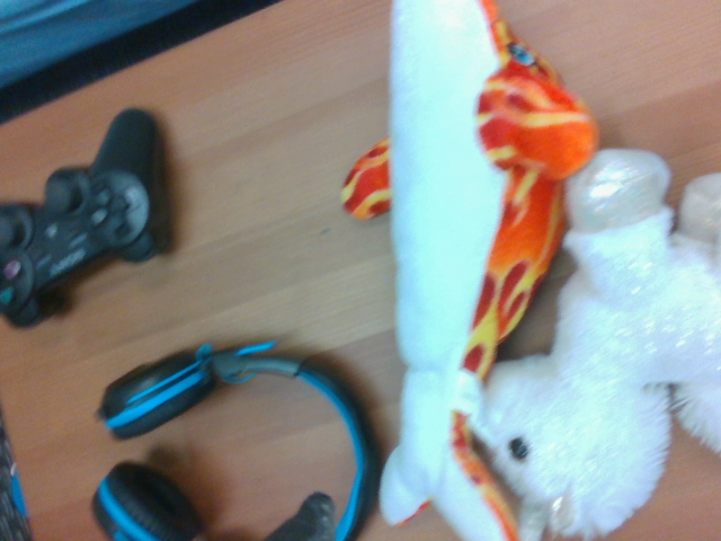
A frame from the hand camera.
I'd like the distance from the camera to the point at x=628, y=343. 0.299 metres or so.
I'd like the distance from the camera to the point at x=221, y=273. 0.431 metres or so.
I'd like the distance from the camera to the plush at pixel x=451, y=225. 0.316 metres or so.
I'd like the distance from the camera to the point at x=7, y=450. 0.466 metres or so.
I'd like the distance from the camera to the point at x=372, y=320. 0.408 metres or so.
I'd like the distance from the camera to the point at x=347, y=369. 0.411 metres or so.
